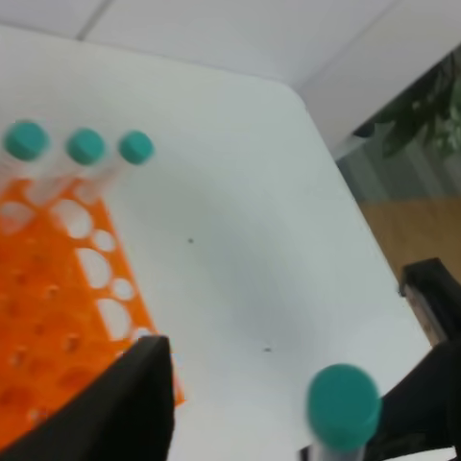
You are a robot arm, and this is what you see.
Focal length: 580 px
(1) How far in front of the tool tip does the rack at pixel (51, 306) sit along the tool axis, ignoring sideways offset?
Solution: 8.7 in.
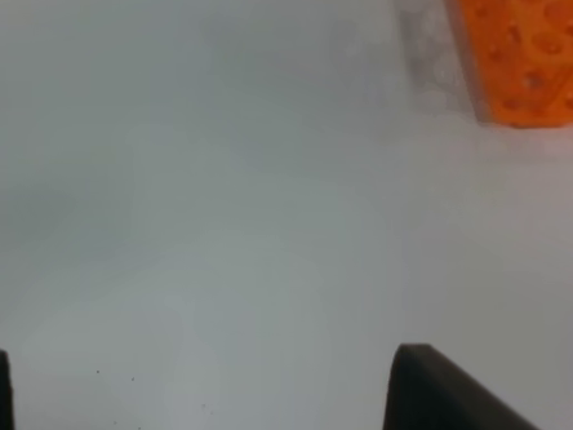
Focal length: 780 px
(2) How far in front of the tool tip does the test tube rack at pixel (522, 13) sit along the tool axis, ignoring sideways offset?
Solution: 11.0 in.
